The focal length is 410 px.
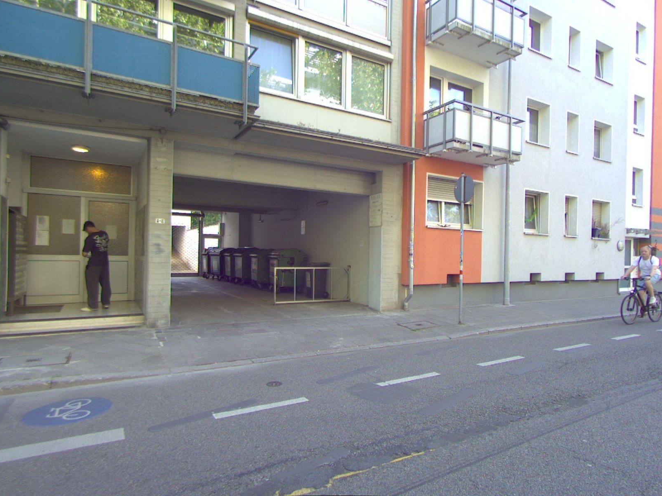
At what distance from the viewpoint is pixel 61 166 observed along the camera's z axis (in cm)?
891

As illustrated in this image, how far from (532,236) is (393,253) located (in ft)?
17.7

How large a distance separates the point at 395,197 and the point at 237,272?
8.36 meters

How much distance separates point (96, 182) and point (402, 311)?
24.9ft

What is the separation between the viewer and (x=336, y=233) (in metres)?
12.1

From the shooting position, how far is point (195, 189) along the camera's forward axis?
42.3 feet

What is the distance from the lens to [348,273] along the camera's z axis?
1156cm

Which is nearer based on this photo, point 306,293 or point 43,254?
point 43,254

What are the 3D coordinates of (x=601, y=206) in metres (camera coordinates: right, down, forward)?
(10.13, -1.48, 15.10)

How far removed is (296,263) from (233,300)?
3.28m

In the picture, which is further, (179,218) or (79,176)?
(179,218)

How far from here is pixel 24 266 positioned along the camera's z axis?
857cm

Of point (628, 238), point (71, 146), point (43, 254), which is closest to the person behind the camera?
point (71, 146)

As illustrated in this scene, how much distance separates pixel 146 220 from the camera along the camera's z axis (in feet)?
24.3

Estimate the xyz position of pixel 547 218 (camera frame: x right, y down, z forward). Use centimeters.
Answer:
(707, -94, 1322)

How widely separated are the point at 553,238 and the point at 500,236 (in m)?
2.65

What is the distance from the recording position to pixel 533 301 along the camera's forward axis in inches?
473

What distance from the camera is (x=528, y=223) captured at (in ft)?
44.5

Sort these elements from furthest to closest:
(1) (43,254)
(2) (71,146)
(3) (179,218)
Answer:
(3) (179,218) > (1) (43,254) > (2) (71,146)

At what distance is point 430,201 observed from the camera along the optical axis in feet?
36.7

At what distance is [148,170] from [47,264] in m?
3.52

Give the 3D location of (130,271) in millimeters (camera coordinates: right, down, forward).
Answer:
(-4666, 522, 9571)

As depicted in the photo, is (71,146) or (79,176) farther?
(79,176)
